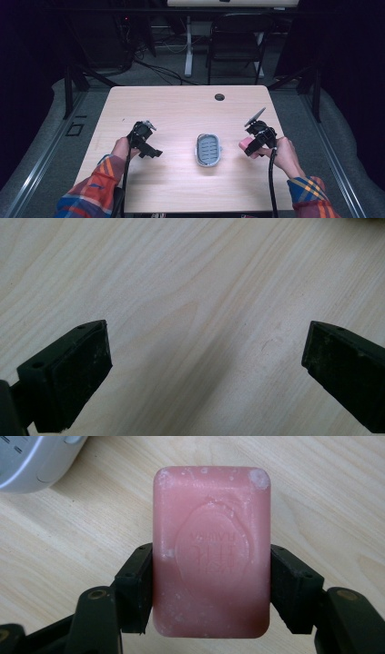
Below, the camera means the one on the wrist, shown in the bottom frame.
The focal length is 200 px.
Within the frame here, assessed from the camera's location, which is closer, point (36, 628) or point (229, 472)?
point (229, 472)

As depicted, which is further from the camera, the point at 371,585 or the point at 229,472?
the point at 371,585

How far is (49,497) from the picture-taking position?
172 mm

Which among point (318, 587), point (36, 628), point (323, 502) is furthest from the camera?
point (36, 628)

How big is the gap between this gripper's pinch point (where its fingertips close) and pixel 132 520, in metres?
0.09

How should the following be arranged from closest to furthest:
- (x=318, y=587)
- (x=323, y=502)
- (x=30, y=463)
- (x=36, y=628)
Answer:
1. (x=318, y=587)
2. (x=30, y=463)
3. (x=323, y=502)
4. (x=36, y=628)

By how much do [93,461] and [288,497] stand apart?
168mm

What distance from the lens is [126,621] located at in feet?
0.24

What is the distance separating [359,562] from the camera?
16.7 centimetres

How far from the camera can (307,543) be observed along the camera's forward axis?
167 mm

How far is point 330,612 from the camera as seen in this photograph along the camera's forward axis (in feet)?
0.20

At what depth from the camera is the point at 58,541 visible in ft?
0.58

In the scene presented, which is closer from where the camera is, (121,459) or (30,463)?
(30,463)

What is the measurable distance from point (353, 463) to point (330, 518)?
0.05 m

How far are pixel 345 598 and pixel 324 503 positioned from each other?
0.13 meters

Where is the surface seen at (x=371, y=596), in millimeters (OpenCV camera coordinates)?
(155, 45, 170)

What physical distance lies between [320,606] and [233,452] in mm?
135

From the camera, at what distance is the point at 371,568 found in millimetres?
167

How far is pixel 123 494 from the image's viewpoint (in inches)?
6.66

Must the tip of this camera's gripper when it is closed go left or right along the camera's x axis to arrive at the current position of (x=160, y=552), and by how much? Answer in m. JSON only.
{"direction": "left", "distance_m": 0.022}

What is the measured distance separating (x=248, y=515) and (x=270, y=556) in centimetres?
2.2

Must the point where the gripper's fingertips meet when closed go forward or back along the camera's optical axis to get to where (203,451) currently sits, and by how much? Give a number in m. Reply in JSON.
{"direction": "forward", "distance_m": 0.051}

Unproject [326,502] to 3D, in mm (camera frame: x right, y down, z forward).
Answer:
(112, -35, 163)

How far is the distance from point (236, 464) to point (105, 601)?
14.6cm

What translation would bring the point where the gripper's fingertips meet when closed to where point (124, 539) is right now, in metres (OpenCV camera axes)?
(-0.068, -0.011, 0.061)

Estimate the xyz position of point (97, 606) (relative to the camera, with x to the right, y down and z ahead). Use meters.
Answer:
(-0.030, 0.019, 0.062)

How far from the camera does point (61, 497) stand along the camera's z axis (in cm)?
17.2
